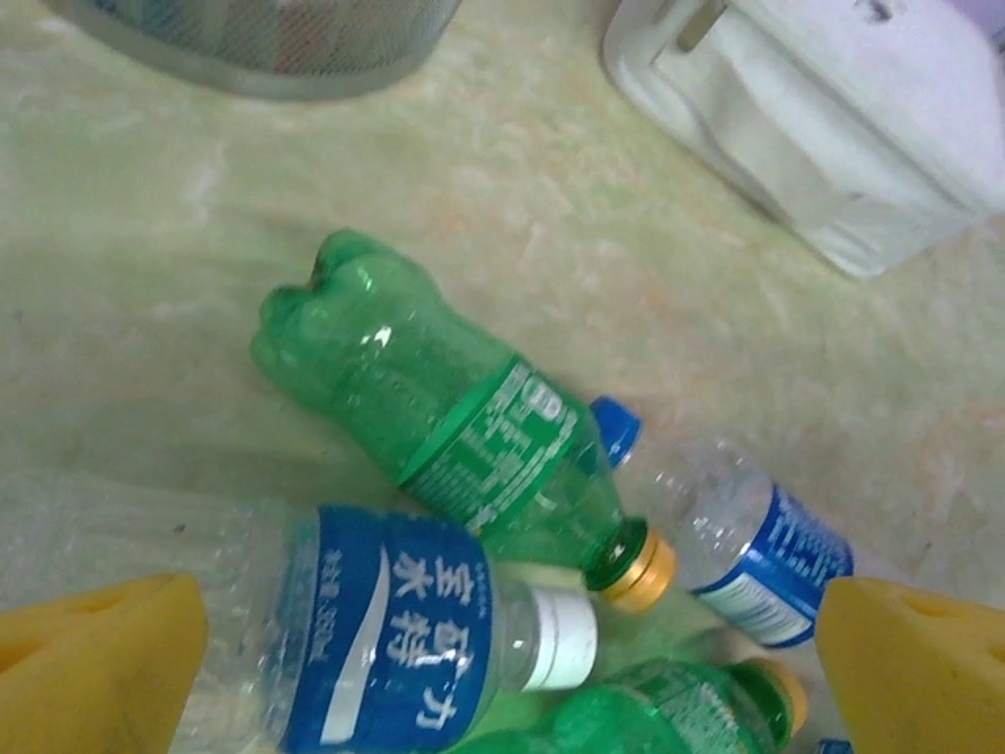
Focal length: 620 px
Prompt: From the image, estimate how long the green bottle located at (365, 344) really is.
A. 0.243m
B. 0.100m
C. 0.155m
D. 0.378m
Response: C. 0.155m

Prompt: Width of the green bottle located at (365, 344) please.
A. 0.093m
B. 0.032m
C. 0.159m
D. 0.055m
Response: D. 0.055m

